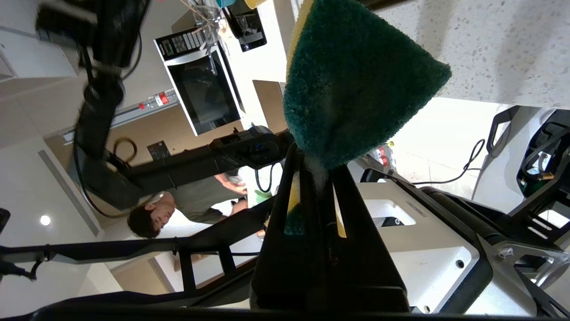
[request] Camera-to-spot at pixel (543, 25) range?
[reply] ~19.5 centimeters
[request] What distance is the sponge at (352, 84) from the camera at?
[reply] ~9.2 centimeters
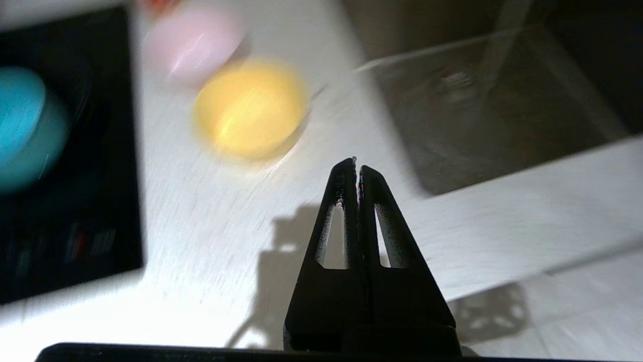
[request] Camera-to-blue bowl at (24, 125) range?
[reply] ~32.9 centimeters
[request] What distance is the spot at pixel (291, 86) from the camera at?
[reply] ~36.3 centimeters
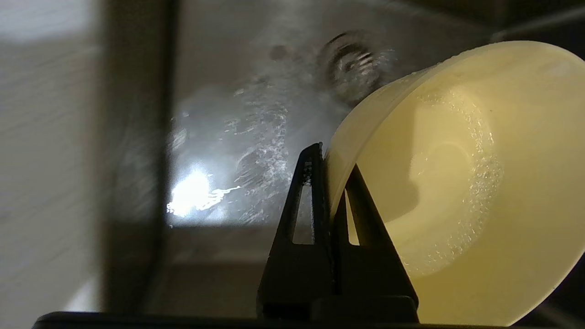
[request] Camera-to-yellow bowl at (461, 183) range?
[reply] ~16.3 centimeters
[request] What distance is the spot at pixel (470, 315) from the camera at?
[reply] ~13.8 centimeters
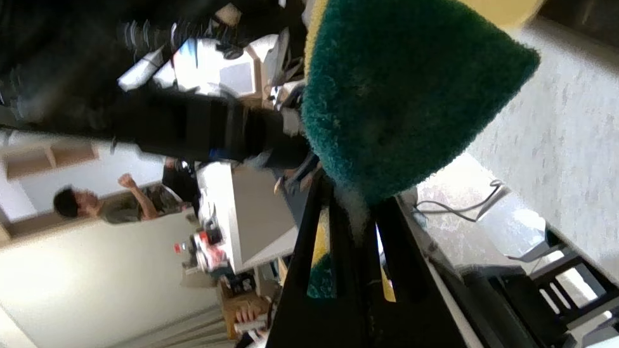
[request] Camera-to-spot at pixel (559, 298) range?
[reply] ~79.7 centimeters
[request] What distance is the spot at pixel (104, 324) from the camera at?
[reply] ~420.2 centimeters
